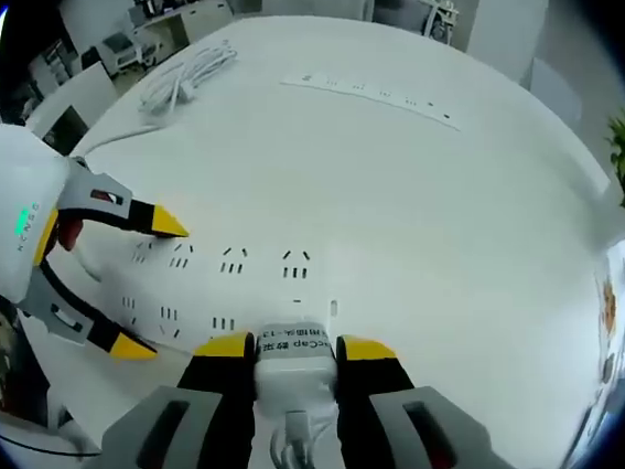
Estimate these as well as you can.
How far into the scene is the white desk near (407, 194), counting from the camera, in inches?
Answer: 8.3 inches
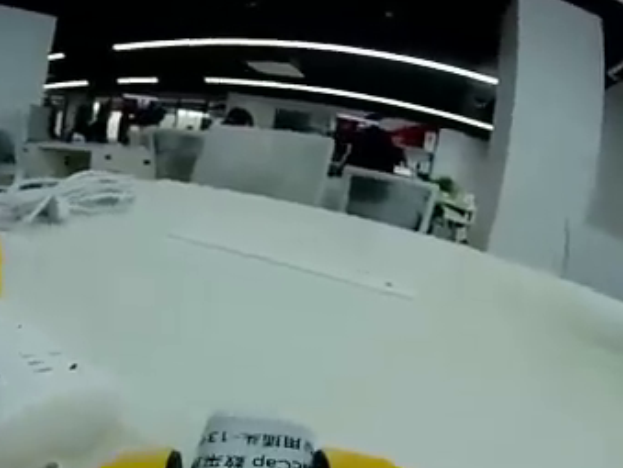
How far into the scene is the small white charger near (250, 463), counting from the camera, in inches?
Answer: 3.4 inches
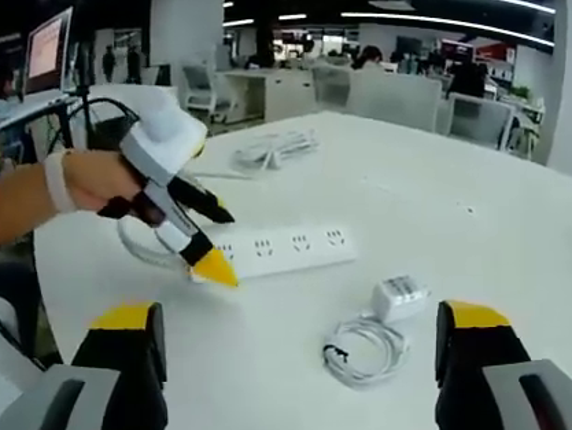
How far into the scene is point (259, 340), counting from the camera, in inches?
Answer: 9.9 inches
